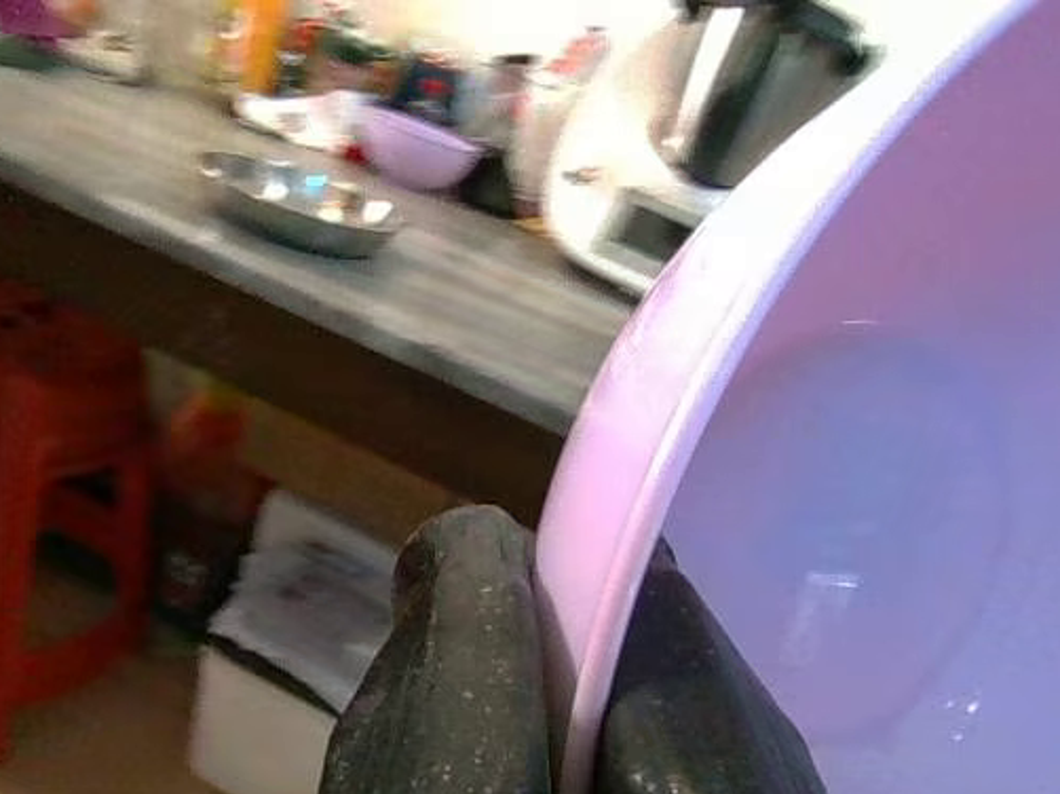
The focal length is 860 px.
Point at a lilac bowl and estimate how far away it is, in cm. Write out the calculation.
Pixel: (414, 153)
Edge pixels: (362, 131), (465, 174)
Apparent size = √((465 - 362)² + (174 - 131)²) = 112 px
Actual size ≈ 12.7 cm
Depth = focal length × actual size / apparent size = 860 × 12.7 / 112 = 97.5 cm
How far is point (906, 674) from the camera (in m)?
0.140
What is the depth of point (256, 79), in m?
1.004
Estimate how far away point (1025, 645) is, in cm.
14.0
